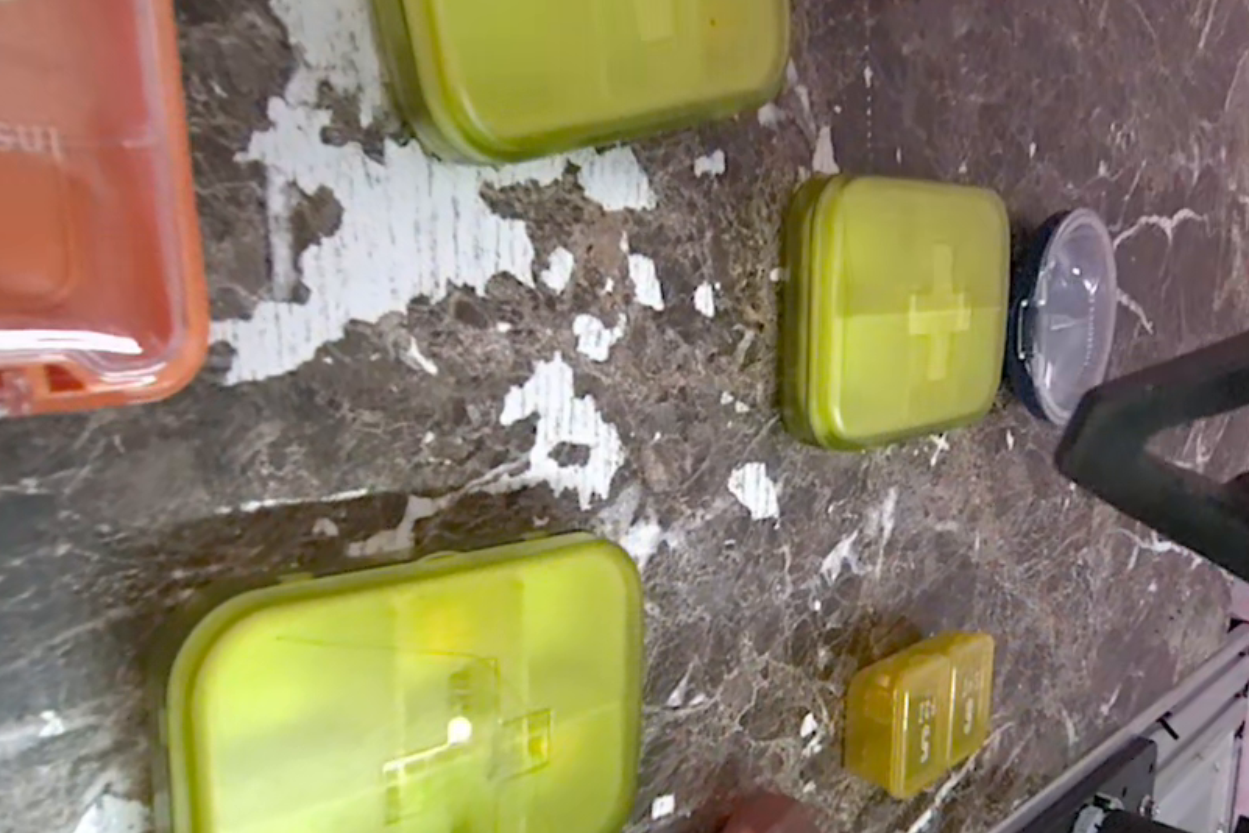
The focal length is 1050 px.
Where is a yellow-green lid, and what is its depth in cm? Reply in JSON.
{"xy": [396, 712], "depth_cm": 18.6}
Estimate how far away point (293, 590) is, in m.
0.173
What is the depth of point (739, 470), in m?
0.284
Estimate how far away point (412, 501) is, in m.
0.207
